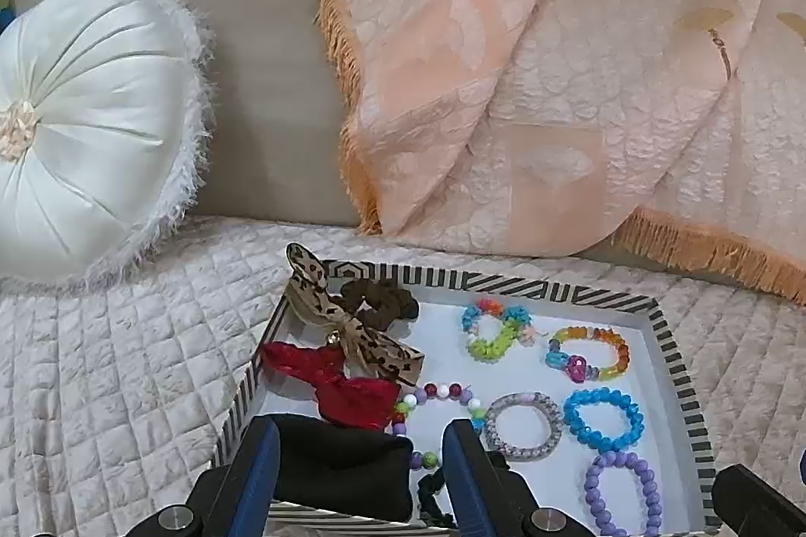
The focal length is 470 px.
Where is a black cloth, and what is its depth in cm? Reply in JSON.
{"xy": [345, 469], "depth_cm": 25.4}
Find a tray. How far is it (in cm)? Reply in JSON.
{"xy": [677, 449], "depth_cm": 28.3}
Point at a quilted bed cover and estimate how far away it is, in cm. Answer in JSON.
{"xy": [76, 415], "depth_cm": 33.2}
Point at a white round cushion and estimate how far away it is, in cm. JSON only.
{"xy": [80, 159], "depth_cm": 39.1}
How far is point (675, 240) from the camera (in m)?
0.405
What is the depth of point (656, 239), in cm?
41.4
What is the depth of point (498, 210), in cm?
45.5
